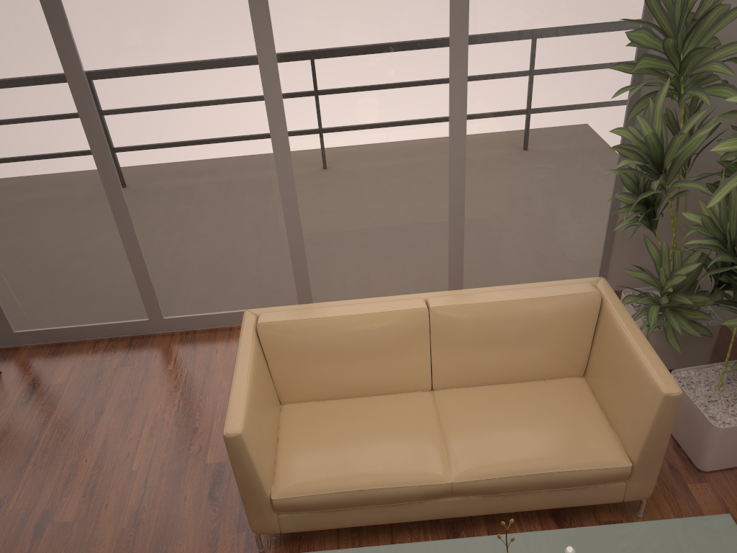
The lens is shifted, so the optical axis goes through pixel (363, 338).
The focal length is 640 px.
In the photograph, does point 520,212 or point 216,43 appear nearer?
point 216,43

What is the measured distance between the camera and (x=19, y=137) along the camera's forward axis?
3.54 m

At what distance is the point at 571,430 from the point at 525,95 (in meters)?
1.91

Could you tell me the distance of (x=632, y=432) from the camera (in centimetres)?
267

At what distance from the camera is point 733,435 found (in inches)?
116

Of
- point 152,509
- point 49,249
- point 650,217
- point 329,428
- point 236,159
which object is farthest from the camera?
point 49,249

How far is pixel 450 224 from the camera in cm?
400

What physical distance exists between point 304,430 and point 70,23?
7.77 feet

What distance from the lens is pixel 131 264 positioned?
13.3ft

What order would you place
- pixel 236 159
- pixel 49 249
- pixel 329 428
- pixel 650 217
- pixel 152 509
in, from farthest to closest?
pixel 49 249 > pixel 236 159 > pixel 650 217 > pixel 152 509 > pixel 329 428

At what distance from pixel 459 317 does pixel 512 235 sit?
137 centimetres

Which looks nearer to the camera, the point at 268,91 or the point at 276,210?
the point at 268,91

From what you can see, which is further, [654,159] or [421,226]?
[421,226]

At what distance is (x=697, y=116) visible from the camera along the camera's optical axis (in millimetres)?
2847

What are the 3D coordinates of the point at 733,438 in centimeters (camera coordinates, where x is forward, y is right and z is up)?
(296, 172, -47)

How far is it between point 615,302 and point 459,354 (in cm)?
75

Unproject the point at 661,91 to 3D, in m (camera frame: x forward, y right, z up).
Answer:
(2.83, 1.33, 1.10)

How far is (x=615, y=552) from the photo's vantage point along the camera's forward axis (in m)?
2.16

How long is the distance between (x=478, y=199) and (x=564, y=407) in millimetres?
1546

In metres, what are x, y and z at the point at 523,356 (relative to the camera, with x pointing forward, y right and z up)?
(3.02, 0.76, -0.08)

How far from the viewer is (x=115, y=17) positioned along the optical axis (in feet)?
10.5

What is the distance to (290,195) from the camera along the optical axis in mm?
3825

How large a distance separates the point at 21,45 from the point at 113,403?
2.00 meters
